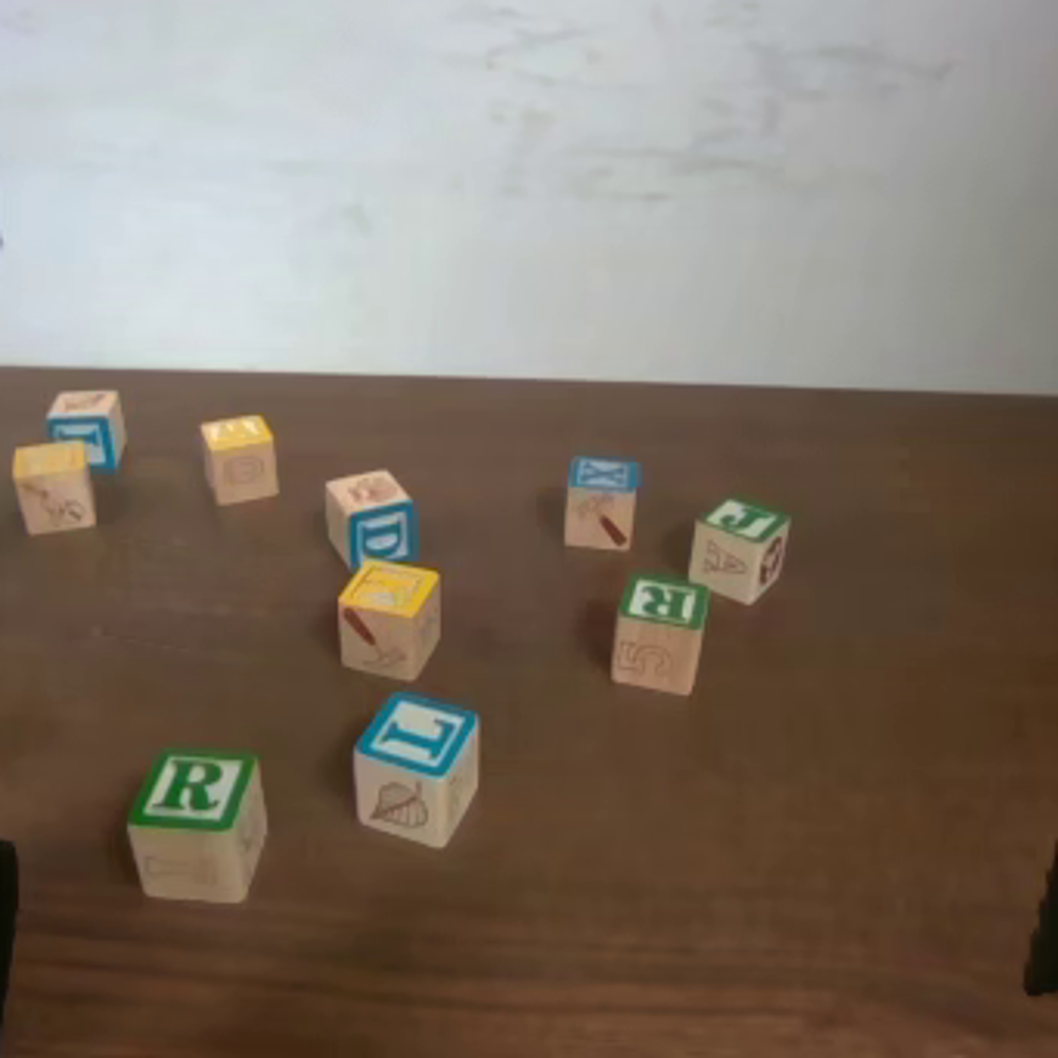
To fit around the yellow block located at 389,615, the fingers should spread 3.8 cm.
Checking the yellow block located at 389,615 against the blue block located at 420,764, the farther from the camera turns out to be the yellow block.
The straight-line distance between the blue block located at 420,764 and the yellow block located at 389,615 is 8.2 cm.
